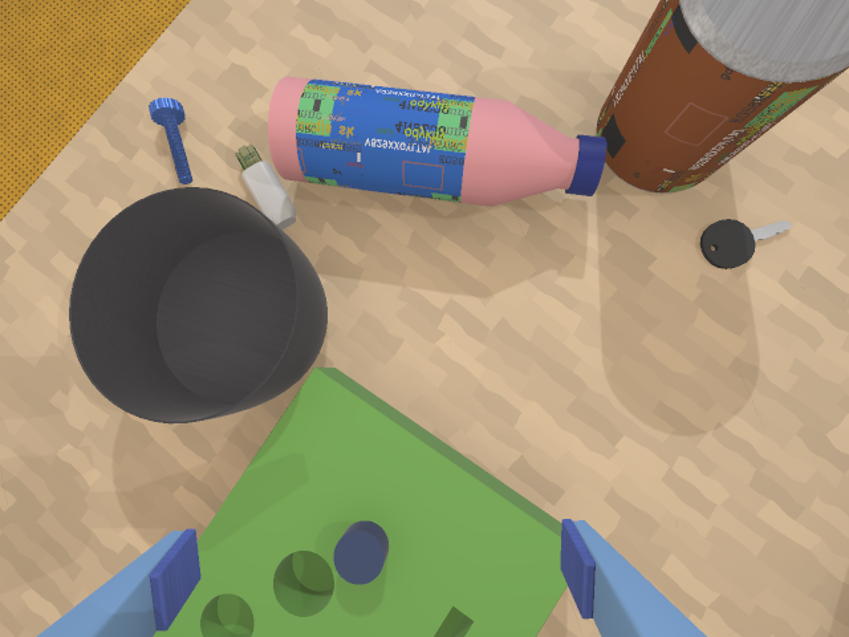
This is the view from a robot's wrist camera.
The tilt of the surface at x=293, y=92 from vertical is 73°.
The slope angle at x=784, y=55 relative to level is 1°.
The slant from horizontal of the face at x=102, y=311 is 89°.
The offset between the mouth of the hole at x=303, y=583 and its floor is 2.5 cm.
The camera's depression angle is 82°.
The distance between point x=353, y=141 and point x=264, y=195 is 7.2 cm.
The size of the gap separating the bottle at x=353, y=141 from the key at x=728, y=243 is 7.0 cm.
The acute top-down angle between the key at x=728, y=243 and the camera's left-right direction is 38°.
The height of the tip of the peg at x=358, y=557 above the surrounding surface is 1.4 cm.
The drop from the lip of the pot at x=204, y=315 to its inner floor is 5.7 cm.
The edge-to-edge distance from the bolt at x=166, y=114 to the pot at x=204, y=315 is 3.7 cm.
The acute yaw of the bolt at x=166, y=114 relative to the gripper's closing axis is 73°.
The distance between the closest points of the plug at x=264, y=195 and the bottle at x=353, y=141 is 0.8 cm.
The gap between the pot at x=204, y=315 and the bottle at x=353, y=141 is 2.7 cm.
